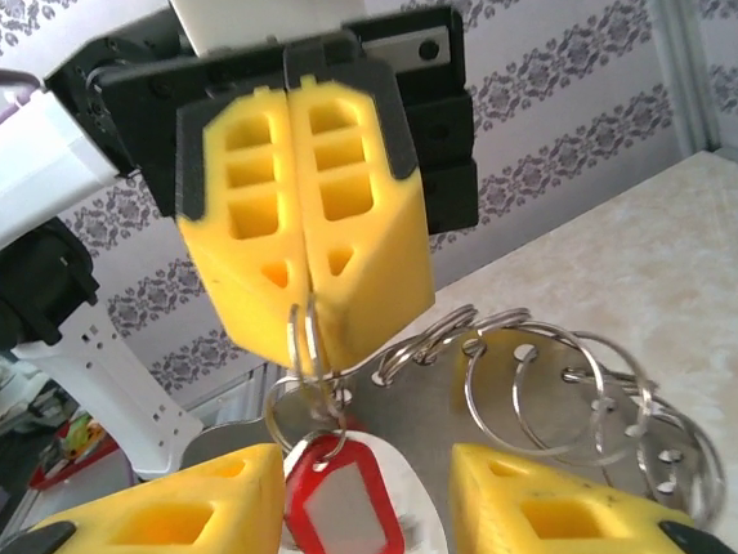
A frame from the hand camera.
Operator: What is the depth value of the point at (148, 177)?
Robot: 14.8 centimetres
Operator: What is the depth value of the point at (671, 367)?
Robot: 48.1 centimetres
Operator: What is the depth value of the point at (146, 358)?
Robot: 85.2 centimetres
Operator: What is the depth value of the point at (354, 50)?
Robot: 12.6 centimetres
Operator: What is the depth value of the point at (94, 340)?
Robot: 42.7 centimetres
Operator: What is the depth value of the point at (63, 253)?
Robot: 39.5 centimetres
